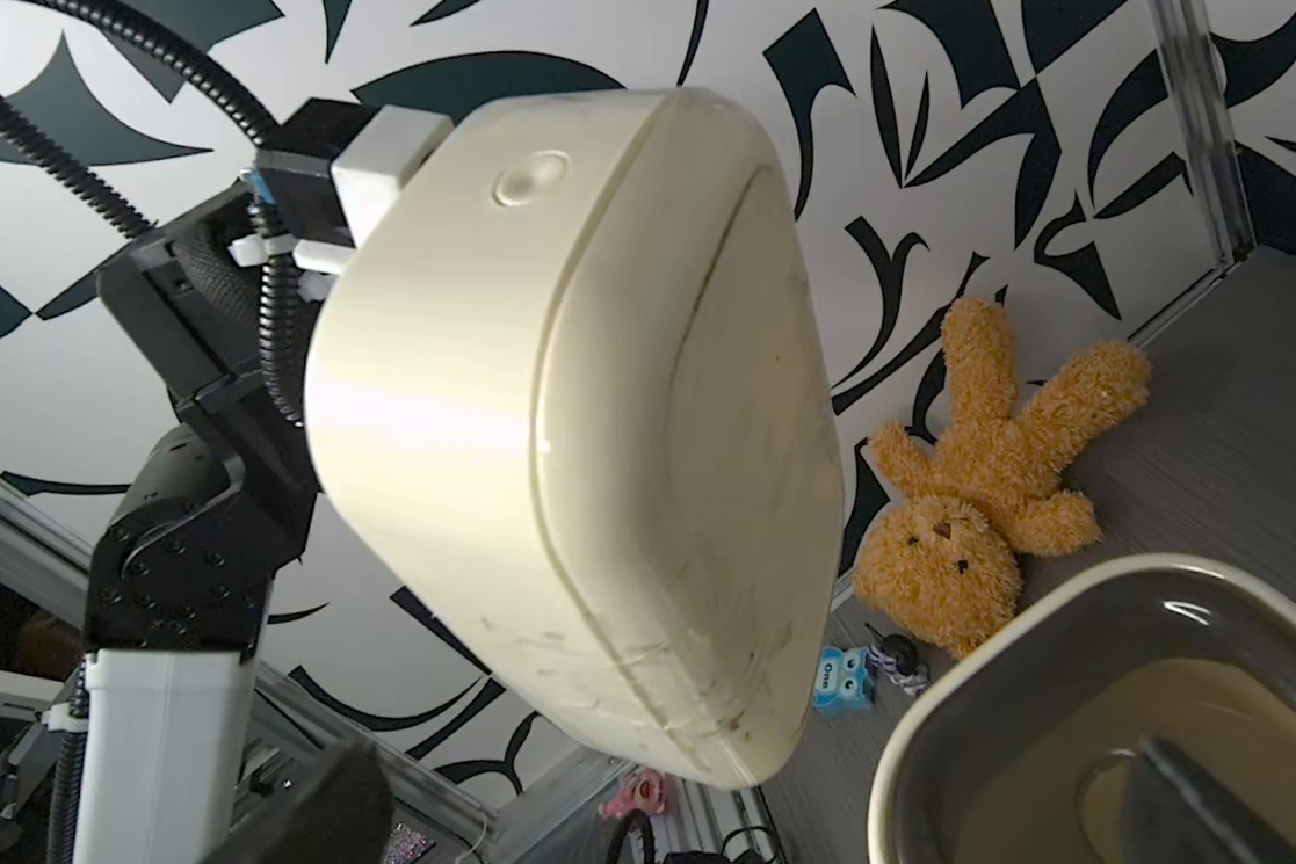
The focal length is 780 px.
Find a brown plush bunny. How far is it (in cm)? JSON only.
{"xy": [985, 506], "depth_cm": 71.0}
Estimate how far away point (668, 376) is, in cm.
15.0
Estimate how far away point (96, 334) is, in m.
0.543
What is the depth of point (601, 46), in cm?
58.8
